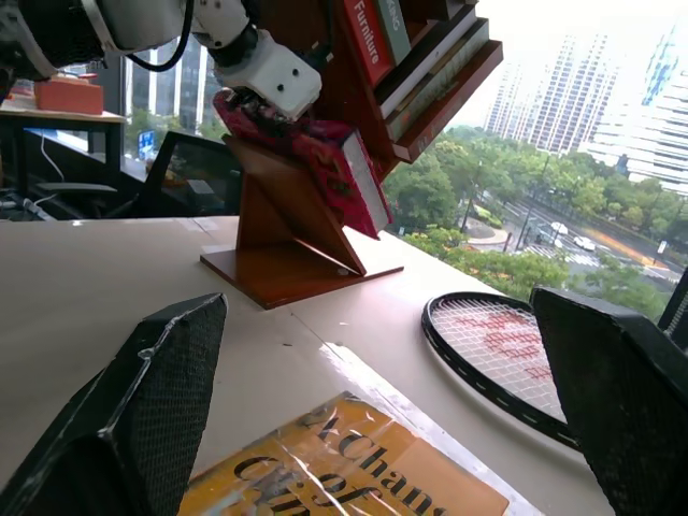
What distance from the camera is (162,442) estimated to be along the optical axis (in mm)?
68

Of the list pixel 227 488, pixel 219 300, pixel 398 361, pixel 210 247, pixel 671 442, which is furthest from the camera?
pixel 210 247

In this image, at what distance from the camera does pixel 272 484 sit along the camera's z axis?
9.92 inches

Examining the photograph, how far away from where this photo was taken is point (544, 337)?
3.77 inches

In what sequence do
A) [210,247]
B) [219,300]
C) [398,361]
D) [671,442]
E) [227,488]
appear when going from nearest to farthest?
1. [671,442]
2. [219,300]
3. [227,488]
4. [398,361]
5. [210,247]

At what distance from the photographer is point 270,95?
14.34 inches

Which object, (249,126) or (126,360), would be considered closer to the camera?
(126,360)

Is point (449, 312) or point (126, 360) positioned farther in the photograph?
point (449, 312)

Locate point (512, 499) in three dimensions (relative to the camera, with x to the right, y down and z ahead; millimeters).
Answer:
(116, 162, 282)

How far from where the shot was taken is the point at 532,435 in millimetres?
356

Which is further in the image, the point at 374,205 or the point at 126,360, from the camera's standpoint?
the point at 374,205

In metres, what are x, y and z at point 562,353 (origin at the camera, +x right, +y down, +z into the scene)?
(0.046, 0.020, 0.087)

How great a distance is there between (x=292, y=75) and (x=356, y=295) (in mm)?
291

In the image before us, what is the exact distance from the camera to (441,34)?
494 millimetres

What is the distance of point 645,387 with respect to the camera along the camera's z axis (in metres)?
0.06

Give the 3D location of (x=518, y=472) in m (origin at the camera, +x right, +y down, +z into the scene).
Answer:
(0.132, 0.157, 0.309)

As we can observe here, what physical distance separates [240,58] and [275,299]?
0.26 metres

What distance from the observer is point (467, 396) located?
395 millimetres

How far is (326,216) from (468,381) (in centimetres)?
25.3

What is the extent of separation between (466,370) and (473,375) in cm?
1.0

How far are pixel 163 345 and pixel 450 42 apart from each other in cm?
53.8

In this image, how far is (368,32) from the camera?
43.5 centimetres

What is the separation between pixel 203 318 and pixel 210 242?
0.58 metres
